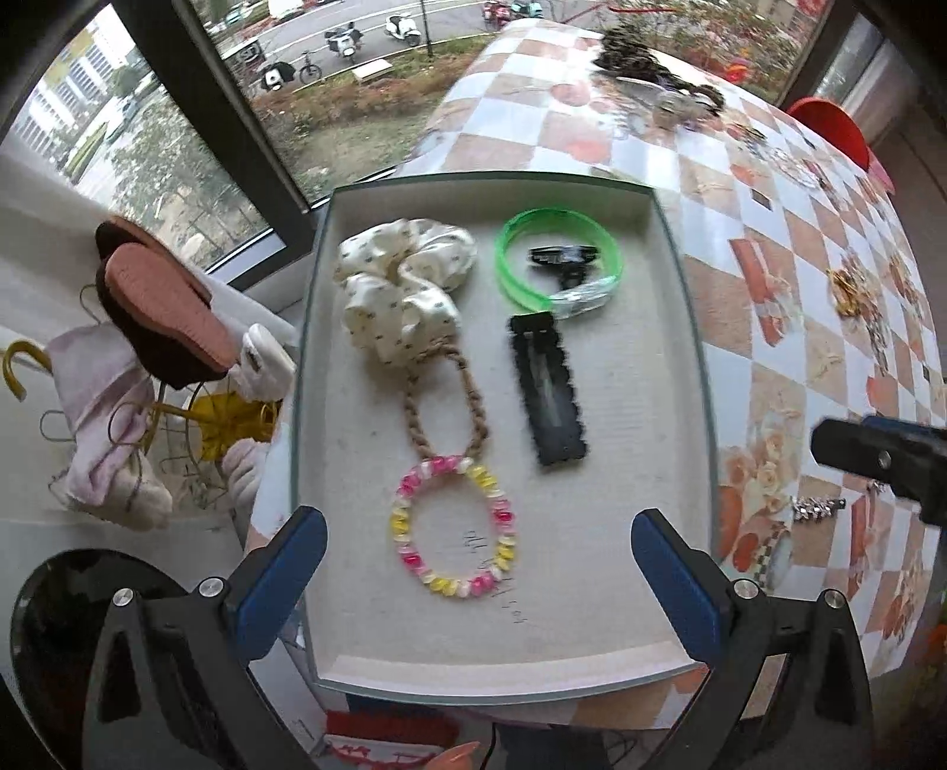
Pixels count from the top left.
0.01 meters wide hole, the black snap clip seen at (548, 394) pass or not No.
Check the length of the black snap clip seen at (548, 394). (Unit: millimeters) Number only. 82
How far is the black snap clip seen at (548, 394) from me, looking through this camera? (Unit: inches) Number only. 7.4
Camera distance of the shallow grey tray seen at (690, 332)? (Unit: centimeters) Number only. 17.4
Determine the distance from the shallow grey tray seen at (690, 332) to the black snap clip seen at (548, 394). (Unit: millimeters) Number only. 88
